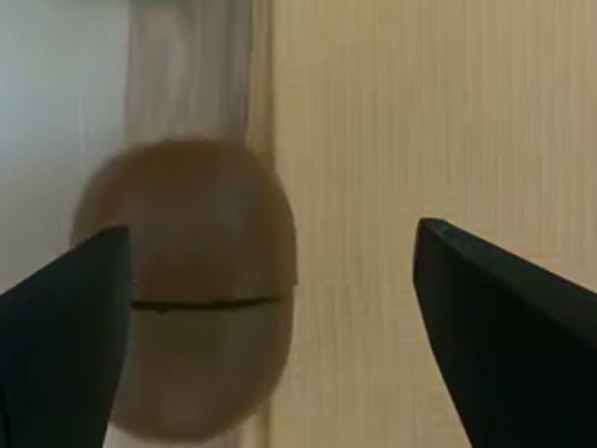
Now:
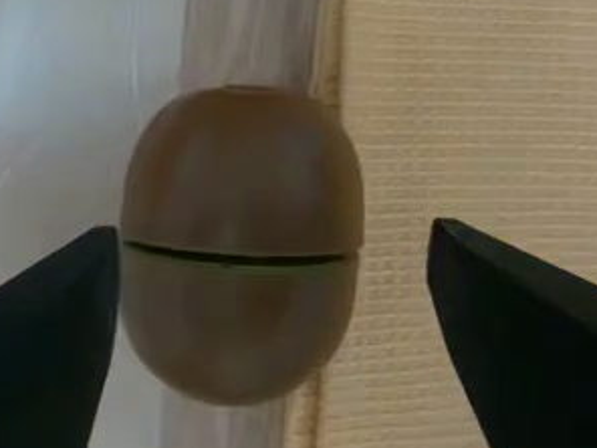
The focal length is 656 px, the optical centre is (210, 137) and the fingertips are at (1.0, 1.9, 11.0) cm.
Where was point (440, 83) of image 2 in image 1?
[365, 134]
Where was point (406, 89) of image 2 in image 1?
[334, 141]
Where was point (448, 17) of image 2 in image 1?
[369, 75]
